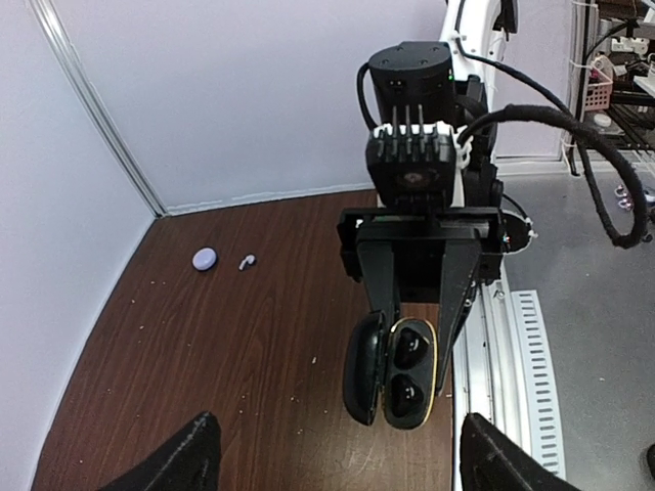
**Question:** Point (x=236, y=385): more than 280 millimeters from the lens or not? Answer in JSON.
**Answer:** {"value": true}

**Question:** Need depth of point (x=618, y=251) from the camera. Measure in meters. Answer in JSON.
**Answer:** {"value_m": 0.426}

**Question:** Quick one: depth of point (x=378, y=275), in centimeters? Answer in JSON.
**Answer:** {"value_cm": 18.1}

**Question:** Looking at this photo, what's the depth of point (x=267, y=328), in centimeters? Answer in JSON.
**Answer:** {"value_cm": 50.9}

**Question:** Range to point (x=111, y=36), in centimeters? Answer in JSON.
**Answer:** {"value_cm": 51.7}

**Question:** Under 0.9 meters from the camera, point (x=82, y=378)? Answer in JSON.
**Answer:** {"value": true}

